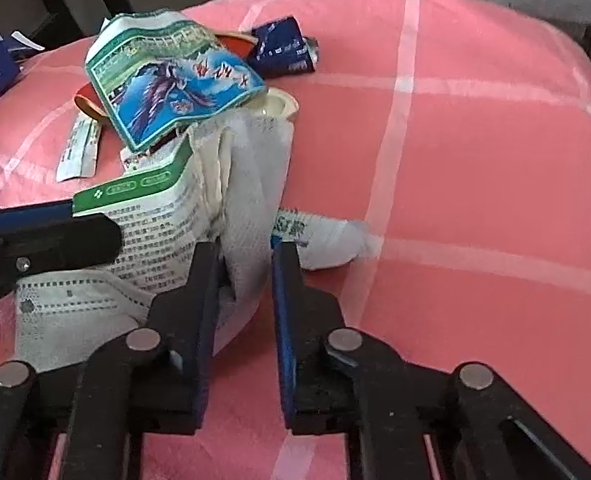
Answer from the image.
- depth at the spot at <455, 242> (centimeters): 14.5
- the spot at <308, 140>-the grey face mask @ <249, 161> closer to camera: grey face mask @ <249, 161>
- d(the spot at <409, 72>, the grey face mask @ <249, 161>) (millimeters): 117
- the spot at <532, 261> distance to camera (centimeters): 13.5
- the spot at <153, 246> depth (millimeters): 124
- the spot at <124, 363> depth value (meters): 0.071
